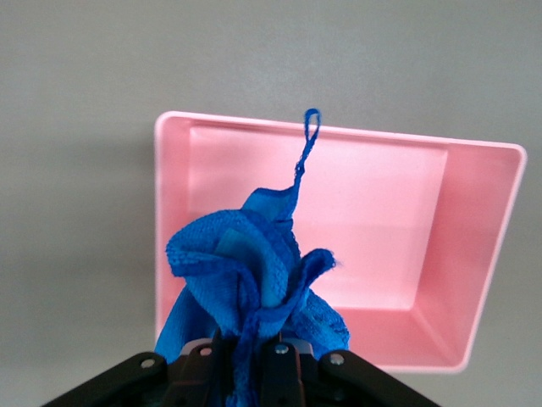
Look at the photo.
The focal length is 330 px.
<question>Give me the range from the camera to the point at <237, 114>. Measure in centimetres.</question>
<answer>35.4 cm or so.</answer>
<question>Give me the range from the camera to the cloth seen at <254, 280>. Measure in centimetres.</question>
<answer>12.8 cm or so.</answer>
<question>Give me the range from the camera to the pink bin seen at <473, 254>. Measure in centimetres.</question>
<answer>33.6 cm or so.</answer>
